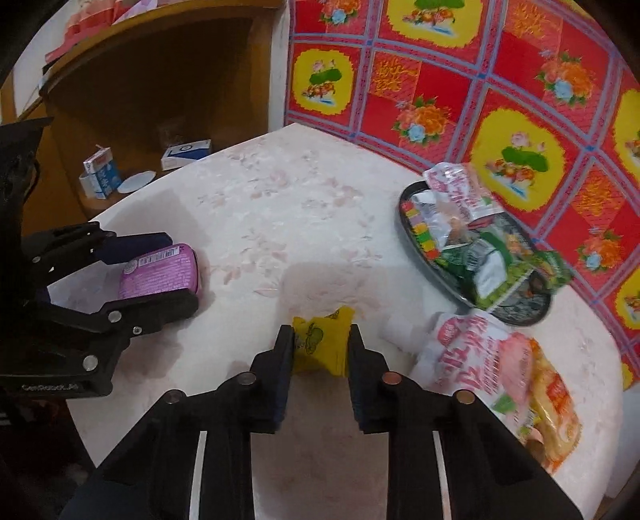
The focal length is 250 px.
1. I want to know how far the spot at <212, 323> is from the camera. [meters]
0.130 meters
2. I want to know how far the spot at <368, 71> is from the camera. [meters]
0.246 meters
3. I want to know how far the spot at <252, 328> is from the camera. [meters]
0.132 meters
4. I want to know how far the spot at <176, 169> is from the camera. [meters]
0.463 meters
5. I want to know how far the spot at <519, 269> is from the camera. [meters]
0.128 meters
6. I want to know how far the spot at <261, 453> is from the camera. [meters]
0.090 meters
